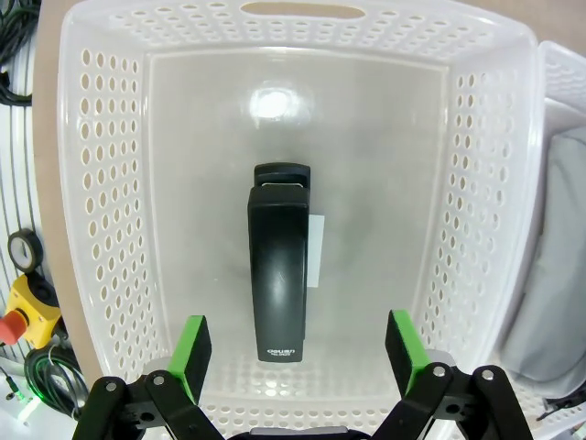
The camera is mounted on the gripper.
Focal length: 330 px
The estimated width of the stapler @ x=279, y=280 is 2.8cm.
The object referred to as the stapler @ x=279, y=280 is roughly 12.2cm long.
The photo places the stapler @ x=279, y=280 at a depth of 16.9cm.
